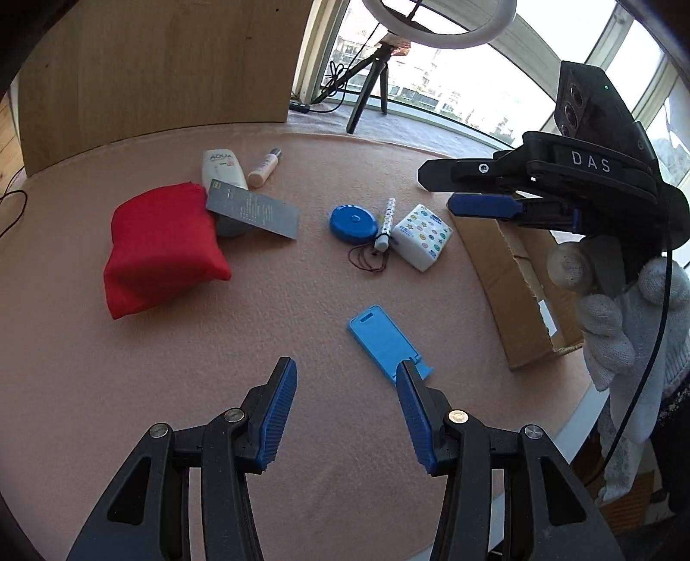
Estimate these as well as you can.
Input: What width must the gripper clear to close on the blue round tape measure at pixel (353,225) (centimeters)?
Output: Just about 5.0 cm.
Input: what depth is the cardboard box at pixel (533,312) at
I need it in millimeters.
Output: Somewhere near 223 mm.
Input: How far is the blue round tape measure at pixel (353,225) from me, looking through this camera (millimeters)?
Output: About 267 mm from the camera.
